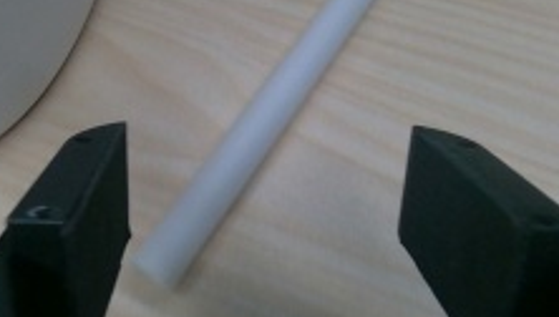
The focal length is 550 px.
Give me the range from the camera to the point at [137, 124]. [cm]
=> 15.3 cm
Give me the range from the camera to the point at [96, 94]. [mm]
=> 157 mm
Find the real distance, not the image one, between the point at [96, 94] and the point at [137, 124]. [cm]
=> 1.7 cm
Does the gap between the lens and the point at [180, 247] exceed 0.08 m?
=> Yes
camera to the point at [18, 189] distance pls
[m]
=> 0.141 m
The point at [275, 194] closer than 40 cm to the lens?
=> Yes
